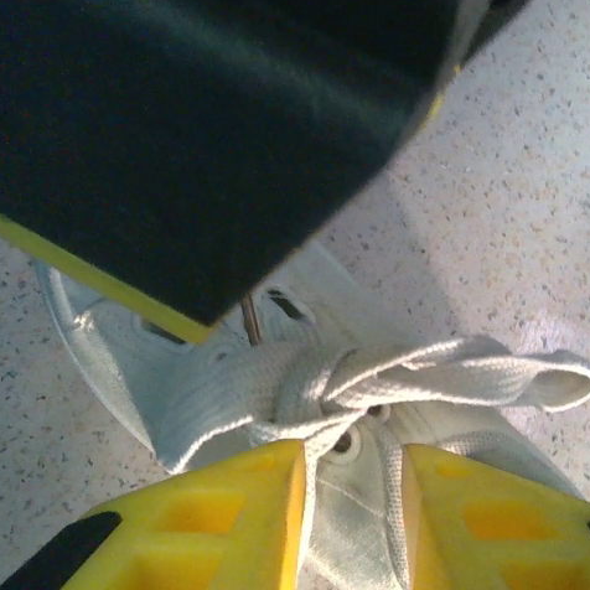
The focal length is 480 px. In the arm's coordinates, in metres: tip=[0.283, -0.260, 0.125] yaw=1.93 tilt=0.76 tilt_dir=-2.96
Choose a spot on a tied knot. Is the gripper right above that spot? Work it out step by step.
Tied knot: at (322, 394)
Where the gripper would land: (332, 458)
Error right in the picture ~ -0.004 m
Error up in the picture ~ 0.015 m
Picture right, in the arm's axes = (cos(yaw), sin(yaw)) = (cos(1.93), sin(1.93)) = (-0.352, 0.936)
Picture up, in the arm's axes = (-sin(yaw), cos(yaw)) = (-0.936, -0.352)
Move = error right * picture right + error up * picture up = -0.004 * (-0.352, 0.936) + 0.015 * (-0.936, -0.352) = (-0.013, -0.009) m
New position = tip + move = (0.283, -0.260) + (-0.013, -0.009) = (0.270, -0.269) m
Distance to move = sqrt((-0.013)**2 + (-0.009)**2) = 0.016 m
Lined up (within 0.02 m)? 0.016 < 0.02, so yes
